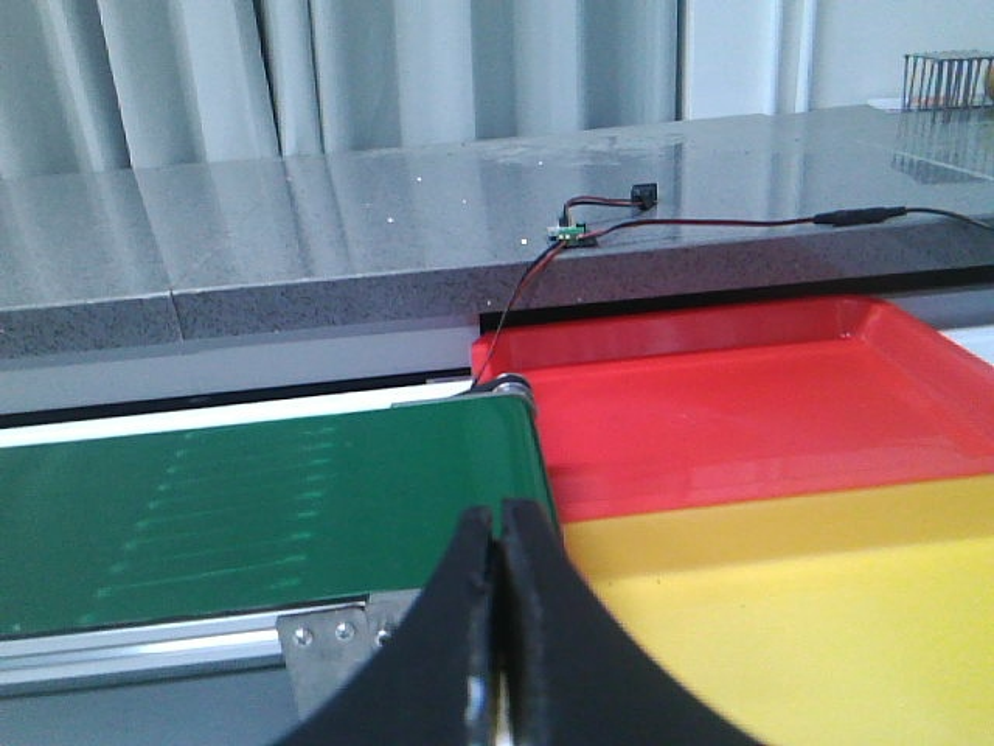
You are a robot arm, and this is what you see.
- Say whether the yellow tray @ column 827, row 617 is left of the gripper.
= no
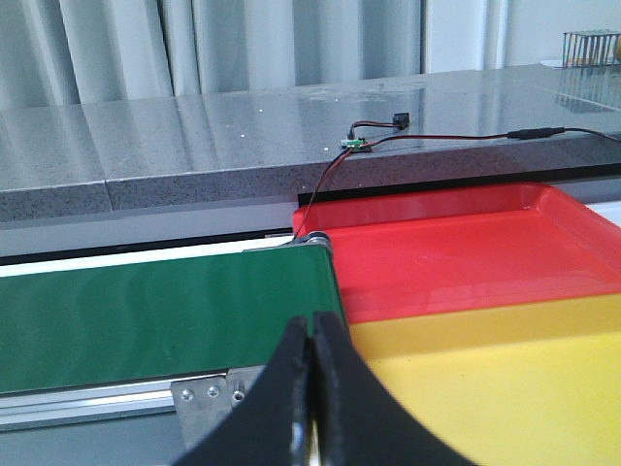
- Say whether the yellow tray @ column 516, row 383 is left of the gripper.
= no
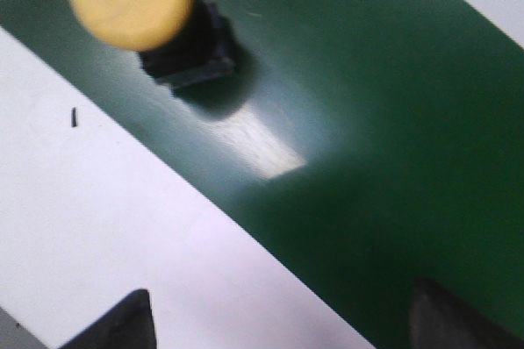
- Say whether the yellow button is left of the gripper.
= yes
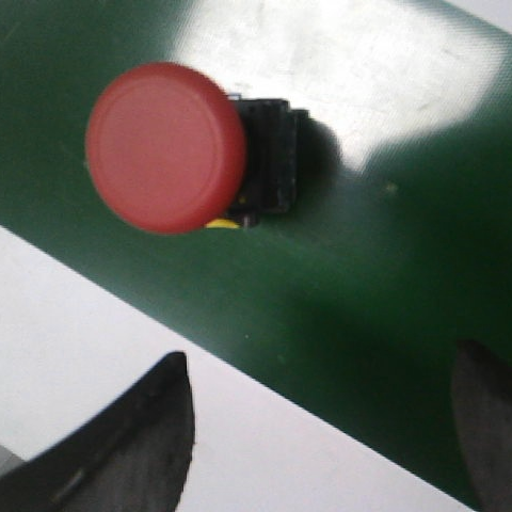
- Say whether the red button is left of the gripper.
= yes
